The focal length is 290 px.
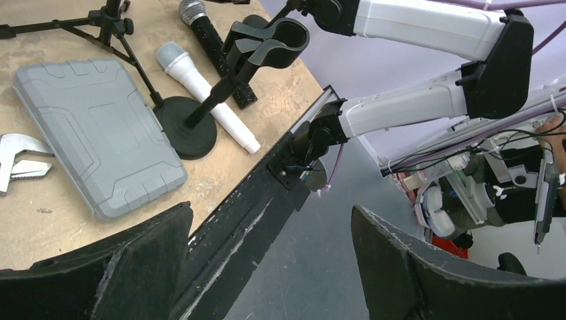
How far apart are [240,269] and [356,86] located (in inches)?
23.21

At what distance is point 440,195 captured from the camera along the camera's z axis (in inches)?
37.94

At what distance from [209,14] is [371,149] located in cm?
56.8

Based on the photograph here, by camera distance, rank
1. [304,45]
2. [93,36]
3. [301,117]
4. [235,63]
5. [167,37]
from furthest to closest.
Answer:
[301,117] > [167,37] > [93,36] > [304,45] > [235,63]

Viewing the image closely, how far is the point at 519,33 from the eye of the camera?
0.33m

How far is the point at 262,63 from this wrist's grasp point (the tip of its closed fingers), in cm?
19.8

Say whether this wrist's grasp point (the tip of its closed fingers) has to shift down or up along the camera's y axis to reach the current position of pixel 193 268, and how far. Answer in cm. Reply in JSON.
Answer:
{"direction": "down", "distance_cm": 12.4}

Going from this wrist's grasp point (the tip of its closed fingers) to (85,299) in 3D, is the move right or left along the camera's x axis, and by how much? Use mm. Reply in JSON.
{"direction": "left", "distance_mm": 40}

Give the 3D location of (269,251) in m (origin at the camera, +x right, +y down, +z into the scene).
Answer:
(-0.031, 0.152, 0.488)

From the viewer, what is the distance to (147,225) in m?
0.10

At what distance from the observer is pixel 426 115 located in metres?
0.43

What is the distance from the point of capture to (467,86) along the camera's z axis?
15.19 inches

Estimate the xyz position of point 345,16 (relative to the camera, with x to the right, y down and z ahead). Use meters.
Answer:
(0.080, -0.202, 0.394)

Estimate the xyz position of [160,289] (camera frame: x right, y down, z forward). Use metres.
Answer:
(-0.049, 0.049, 0.109)

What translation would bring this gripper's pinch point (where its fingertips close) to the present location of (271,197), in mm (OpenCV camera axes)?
(-22, 40, 386)

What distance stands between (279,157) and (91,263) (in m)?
0.51

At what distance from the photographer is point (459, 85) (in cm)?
39.5

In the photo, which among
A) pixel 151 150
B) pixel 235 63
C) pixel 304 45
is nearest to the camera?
pixel 235 63

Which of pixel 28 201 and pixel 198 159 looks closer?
pixel 28 201

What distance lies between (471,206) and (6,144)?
1.49m

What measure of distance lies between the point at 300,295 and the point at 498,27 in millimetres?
484

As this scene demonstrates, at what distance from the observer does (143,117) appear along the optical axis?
377 mm

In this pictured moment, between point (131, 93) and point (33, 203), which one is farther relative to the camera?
point (131, 93)

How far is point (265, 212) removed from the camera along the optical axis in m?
0.51

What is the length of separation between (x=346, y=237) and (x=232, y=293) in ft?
1.02

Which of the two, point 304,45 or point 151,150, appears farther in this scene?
point 151,150

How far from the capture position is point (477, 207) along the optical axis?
4.155ft
